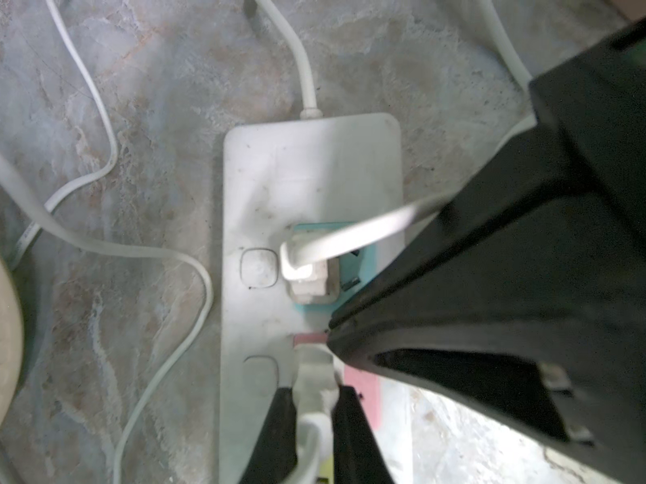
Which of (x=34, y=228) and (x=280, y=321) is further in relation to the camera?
(x=34, y=228)

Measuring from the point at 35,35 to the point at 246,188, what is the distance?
194mm

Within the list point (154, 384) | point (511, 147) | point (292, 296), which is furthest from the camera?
point (154, 384)

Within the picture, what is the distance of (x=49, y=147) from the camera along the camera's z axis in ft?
0.540

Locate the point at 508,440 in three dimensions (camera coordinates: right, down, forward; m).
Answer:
(0.086, 0.086, 0.126)

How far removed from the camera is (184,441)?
0.140 m

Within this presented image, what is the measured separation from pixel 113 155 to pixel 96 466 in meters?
0.164

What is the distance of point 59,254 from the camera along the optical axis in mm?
157

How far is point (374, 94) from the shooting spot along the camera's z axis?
0.147m

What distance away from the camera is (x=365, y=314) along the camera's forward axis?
82 millimetres

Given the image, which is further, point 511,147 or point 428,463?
point 428,463

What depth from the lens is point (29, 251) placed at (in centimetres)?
16.0

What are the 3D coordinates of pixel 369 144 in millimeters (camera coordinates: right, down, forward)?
(20, -40, 119)

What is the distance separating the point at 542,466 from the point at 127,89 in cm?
28.7

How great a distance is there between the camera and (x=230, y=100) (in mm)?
155

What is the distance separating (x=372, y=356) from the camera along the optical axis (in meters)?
0.091

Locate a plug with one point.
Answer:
(311, 367)

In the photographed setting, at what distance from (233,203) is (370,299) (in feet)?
0.236
